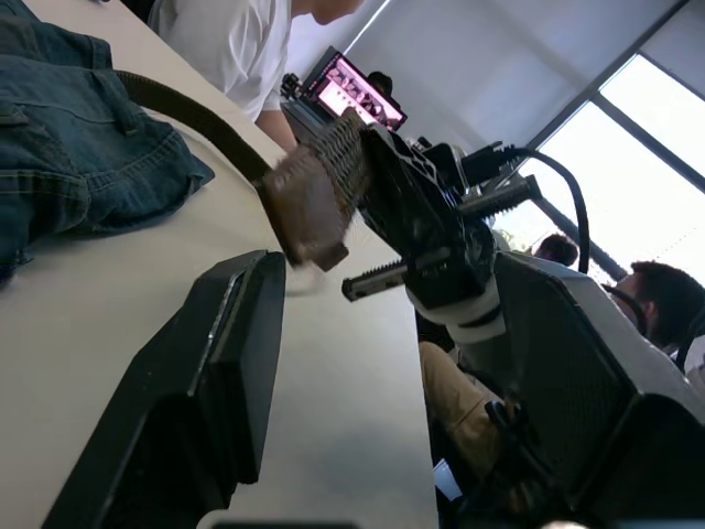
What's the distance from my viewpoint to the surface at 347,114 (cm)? 18.9 cm
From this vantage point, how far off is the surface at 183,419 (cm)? 5.6 cm
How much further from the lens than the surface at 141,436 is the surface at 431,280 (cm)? 18.1 cm
